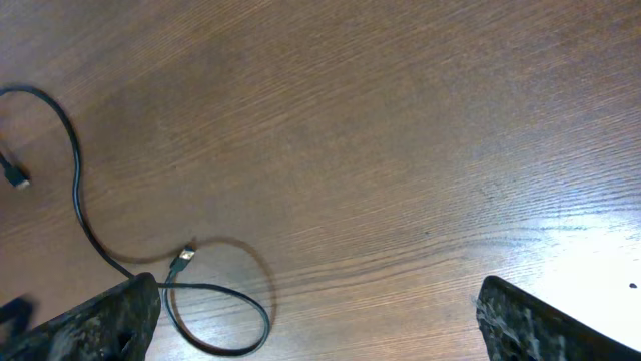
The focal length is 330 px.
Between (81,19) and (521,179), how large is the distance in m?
0.442

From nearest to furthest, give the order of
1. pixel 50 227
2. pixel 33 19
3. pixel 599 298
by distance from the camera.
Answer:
pixel 599 298, pixel 33 19, pixel 50 227

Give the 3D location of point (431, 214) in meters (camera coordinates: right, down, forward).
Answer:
(0.102, 0.031, 0.292)

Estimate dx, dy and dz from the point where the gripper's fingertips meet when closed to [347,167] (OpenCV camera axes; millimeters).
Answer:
(27, -45, 204)

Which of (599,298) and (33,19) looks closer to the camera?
(599,298)

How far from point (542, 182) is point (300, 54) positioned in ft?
0.750

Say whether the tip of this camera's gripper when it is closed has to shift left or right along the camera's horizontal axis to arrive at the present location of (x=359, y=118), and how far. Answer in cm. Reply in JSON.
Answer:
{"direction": "right", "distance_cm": 3.7}

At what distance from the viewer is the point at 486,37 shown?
0.249m

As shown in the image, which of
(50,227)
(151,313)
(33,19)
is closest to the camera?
(151,313)

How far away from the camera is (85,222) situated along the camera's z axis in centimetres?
38.9

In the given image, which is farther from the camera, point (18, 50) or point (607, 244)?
point (18, 50)

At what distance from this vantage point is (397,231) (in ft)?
0.993

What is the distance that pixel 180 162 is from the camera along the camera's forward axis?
339mm

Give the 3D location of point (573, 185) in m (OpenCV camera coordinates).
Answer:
(0.206, 0.005, 0.260)

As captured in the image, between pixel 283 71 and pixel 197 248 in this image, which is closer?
pixel 283 71

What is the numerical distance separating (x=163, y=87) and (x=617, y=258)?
1.422 ft

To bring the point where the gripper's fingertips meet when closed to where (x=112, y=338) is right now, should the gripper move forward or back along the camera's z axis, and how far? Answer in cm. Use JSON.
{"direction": "back", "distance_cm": 1.9}

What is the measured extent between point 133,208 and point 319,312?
0.784 ft

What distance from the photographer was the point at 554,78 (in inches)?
9.65

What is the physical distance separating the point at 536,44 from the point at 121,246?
461mm

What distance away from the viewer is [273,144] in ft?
1.018

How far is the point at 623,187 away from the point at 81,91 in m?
0.512

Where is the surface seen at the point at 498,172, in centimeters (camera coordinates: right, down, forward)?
(15.1, -0.5, 27.0)

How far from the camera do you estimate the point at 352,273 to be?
0.324 m

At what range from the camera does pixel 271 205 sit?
1.070ft

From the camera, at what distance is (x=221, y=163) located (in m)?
0.328

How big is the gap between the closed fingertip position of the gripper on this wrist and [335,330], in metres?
0.281
